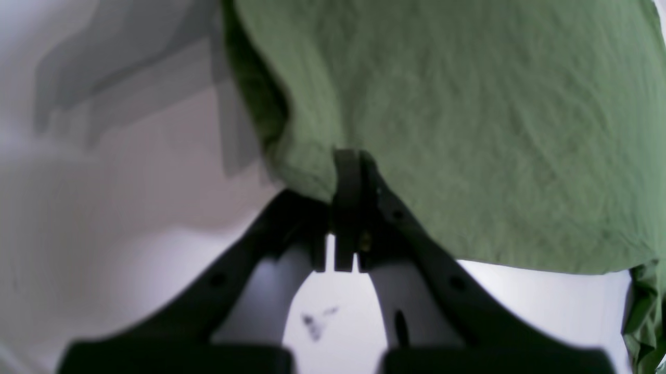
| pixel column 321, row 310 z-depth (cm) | 12.7 |
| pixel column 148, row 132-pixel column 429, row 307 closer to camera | pixel column 429, row 307 |
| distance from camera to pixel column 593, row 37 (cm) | 25.6 |
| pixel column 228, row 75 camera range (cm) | 11.7 |
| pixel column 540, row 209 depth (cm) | 20.6 |
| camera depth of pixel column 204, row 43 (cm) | 11.4 |
